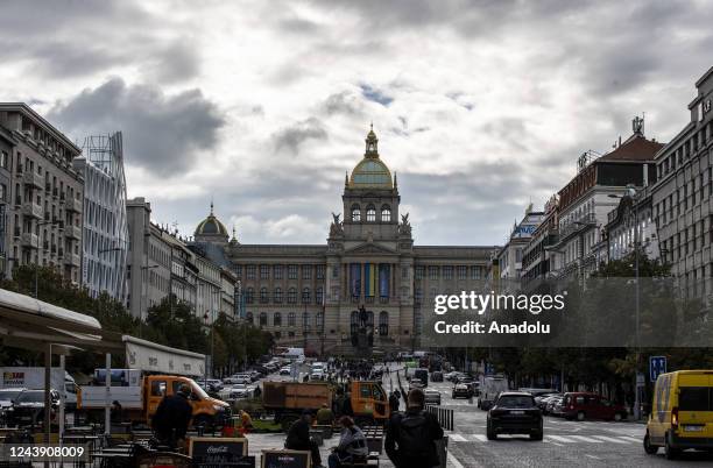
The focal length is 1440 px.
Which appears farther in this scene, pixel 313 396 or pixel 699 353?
pixel 699 353

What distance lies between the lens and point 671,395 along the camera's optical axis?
33.6m

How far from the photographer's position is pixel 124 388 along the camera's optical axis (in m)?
49.2

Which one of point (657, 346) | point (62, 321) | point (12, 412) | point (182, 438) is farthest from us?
point (657, 346)

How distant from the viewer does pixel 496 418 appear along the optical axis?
4519 centimetres

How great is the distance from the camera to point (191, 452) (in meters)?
22.3

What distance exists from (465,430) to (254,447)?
1653 centimetres

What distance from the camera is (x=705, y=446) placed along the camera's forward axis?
33156 mm

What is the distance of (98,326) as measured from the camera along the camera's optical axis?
2370cm

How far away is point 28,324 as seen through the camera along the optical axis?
21625 mm

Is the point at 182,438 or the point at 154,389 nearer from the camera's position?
the point at 182,438

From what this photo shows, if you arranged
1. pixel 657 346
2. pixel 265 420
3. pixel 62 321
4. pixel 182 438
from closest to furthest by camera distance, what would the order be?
pixel 62 321
pixel 182 438
pixel 265 420
pixel 657 346

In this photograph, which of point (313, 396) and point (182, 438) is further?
point (313, 396)

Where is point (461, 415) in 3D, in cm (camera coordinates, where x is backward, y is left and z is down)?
(-7488, -548, 941)

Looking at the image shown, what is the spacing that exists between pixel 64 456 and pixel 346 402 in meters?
20.7

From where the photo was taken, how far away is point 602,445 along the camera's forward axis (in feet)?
139

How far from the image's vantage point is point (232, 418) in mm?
50062

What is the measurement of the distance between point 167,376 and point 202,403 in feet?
8.76

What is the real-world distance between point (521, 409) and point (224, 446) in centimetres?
2365

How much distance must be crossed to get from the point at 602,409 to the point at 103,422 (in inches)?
1336

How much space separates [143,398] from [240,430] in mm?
13638

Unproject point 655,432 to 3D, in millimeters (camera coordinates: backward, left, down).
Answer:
(-36031, -7469, 4965)

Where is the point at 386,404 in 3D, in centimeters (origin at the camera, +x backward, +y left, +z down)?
(-5584, -115, 661)
